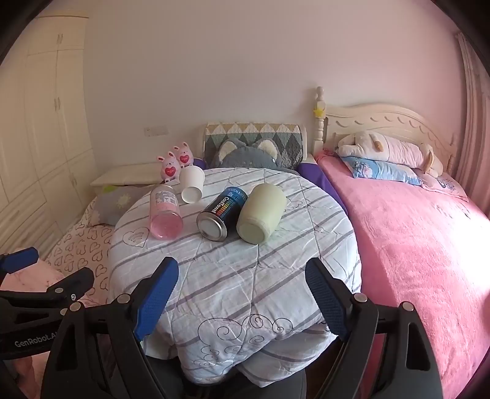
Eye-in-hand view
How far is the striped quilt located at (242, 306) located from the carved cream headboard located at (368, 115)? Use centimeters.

152.2 cm or so.

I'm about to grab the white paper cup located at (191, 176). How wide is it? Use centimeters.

Probably around 5.8 cm.

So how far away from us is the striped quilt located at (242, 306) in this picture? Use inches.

Somewhere near 9.1 in.

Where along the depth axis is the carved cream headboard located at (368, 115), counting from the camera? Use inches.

It's 41.7 in away.

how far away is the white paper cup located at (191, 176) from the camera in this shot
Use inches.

Around 18.4 in.

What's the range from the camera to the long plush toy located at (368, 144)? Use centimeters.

Its depth is about 98.5 cm.

